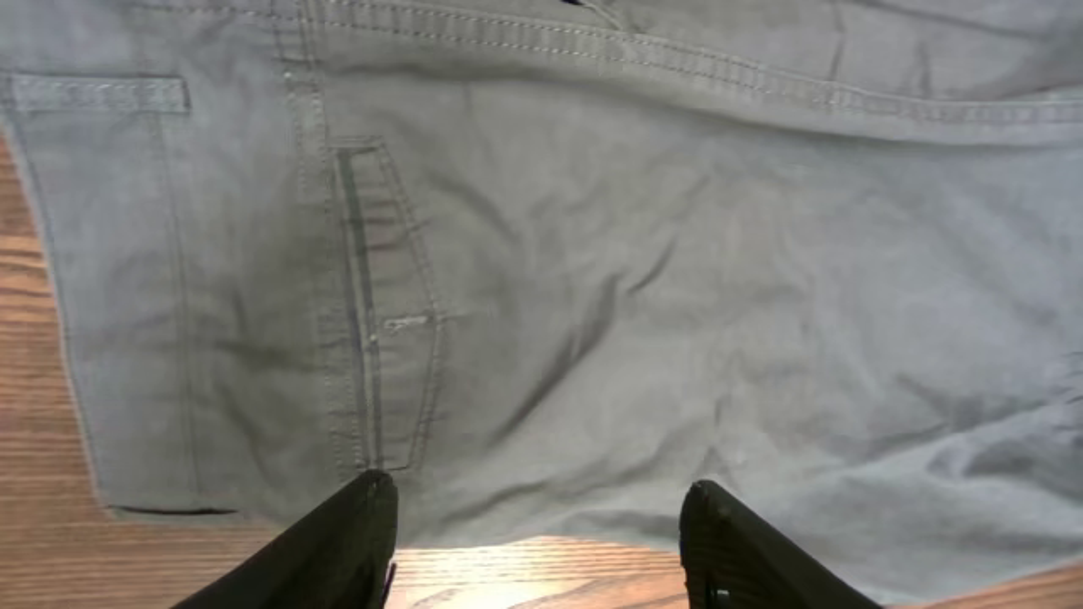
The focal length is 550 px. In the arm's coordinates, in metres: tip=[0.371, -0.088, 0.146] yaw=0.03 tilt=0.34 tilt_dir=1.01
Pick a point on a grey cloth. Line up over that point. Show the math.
Grey cloth: at (550, 254)
Where the gripper would land: (474, 322)
Error right in the picture ≈ 0.034 m
Error up in the picture ≈ 0.030 m
Picture right, in the arm's axes = (cos(yaw), sin(yaw)) = (cos(0.03), sin(0.03)) = (1.000, 0.030)
Picture up, in the arm's axes = (-sin(yaw), cos(yaw)) = (-0.030, 1.000)
Move = error right * picture right + error up * picture up = 0.034 * (1.000, 0.030) + 0.030 * (-0.030, 1.000) = (0.033, 0.031) m
Goal = tip + move = (0.371, -0.088) + (0.033, 0.031) = (0.404, -0.057) m
Length of the move = sqrt(0.033^2 + 0.031^2) = 0.045 m
Lined up to begin with (within 0.02 m)? 0.045 >= 0.02, so no
